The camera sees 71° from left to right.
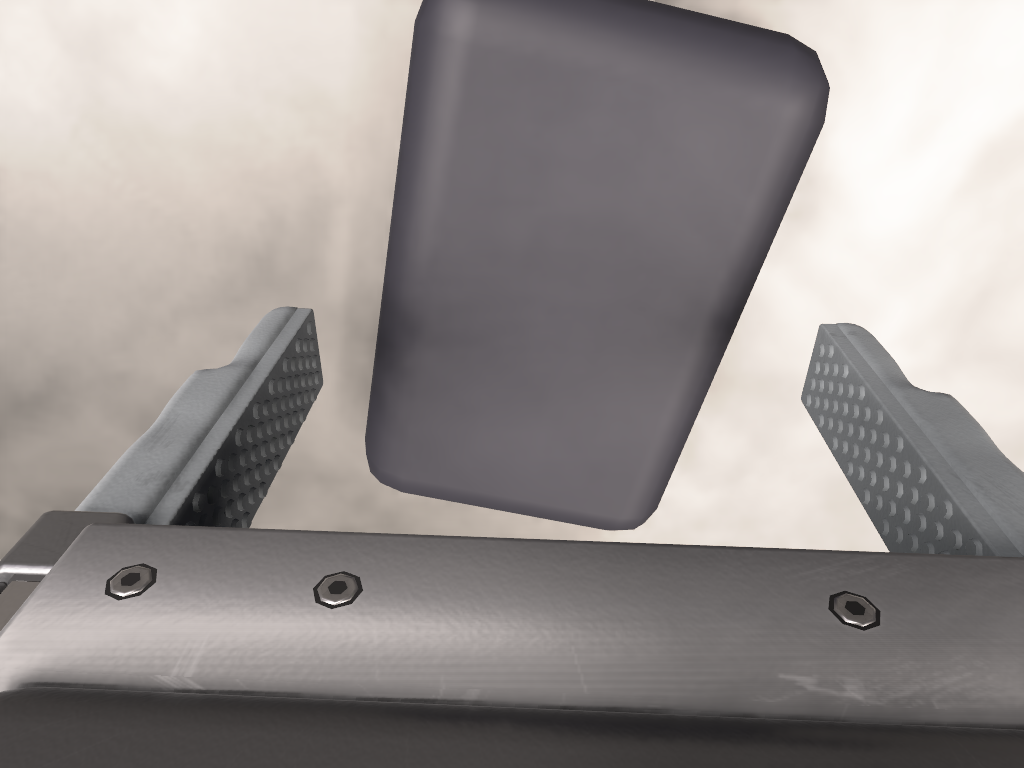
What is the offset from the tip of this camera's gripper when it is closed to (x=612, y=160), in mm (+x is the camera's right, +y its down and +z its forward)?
(10, -40, -13)

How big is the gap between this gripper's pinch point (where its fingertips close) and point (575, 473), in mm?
46

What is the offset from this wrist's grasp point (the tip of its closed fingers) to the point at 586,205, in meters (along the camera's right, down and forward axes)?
(0.005, -0.032, -0.008)

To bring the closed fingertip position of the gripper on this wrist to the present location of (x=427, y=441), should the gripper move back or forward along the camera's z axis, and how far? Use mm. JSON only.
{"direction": "forward", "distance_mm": 30}

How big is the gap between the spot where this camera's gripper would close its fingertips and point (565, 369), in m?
0.016

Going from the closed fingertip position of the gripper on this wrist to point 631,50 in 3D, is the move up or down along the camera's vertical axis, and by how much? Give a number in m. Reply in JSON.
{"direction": "up", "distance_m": 0.058}

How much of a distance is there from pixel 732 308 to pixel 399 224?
8.1cm

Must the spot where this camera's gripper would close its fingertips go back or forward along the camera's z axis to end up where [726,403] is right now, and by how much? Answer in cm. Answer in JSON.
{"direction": "forward", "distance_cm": 5.2}

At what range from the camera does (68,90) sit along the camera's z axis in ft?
0.573

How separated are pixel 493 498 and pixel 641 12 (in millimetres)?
127

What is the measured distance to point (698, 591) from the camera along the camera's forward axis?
71 mm

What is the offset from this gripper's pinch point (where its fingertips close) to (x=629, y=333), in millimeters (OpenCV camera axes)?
(17, -5, 9)

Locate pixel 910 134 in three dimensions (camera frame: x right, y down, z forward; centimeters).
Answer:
(9.5, -6.0, 17.1)

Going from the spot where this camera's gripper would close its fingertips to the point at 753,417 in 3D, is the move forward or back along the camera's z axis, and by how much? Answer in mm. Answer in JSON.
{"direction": "forward", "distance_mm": 54}

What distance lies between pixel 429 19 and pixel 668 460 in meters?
0.123

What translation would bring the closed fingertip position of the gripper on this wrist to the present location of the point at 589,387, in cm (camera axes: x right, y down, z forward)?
(0.8, 0.8, 1.8)

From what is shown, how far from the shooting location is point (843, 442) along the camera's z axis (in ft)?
0.464

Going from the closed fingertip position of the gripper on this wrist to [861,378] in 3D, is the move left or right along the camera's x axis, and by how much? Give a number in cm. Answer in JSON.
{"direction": "right", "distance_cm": 5.5}

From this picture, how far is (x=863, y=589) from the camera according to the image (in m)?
0.072

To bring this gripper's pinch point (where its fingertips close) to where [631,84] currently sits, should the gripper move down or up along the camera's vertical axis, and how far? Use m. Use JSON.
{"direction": "up", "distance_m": 0.052}
